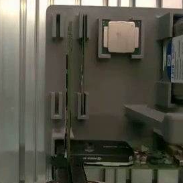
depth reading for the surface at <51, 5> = 0.37m
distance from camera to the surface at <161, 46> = 0.40m
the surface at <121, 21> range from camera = 0.38m
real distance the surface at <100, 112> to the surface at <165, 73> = 0.11m
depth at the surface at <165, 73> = 0.38m
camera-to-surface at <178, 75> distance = 0.35m
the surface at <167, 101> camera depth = 0.37m
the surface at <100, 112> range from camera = 0.39m
